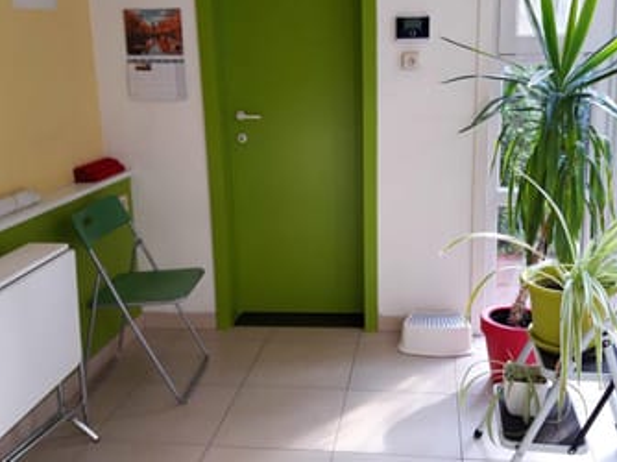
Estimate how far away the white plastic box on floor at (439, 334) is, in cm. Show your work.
Opposite edges: (400, 335), (472, 335)
Real size ≈ 34.6 cm
Size in the image = 472 − 400 = 72 px
Focal length ≈ 690 px
Distance from the camera = focal length × real size ÷ size in the image = 690 × 34.6 ÷ 72 = 331.6 cm
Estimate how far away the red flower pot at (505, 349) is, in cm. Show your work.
Opposite edges: (485, 311), (500, 381)
Real size ≈ 30.3 cm
Size in the image = √((500 − 485)² + (381 − 311)²) = 72 px
Distance from the camera = focal length × real size ÷ size in the image = 690 × 30.3 ÷ 72 = 290.4 cm
